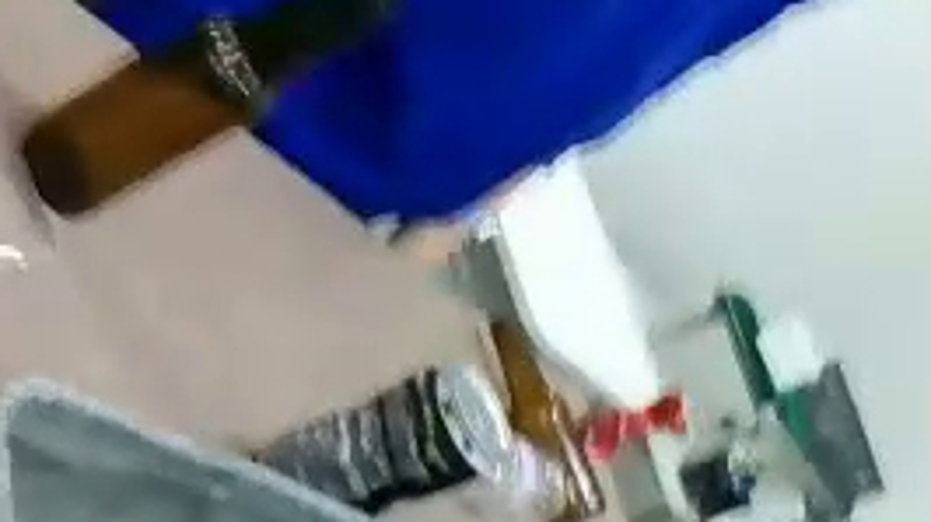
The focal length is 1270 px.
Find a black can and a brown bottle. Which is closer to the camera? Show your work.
Black can: at (425, 436), depth ≈ 60.7 cm
Brown bottle: at (215, 82), depth ≈ 52.9 cm
Compare the depths: 52.9 < 60.7
Closer to the camera: brown bottle
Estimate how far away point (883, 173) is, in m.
3.539
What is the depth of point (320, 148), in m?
0.919
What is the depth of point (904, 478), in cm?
363.0
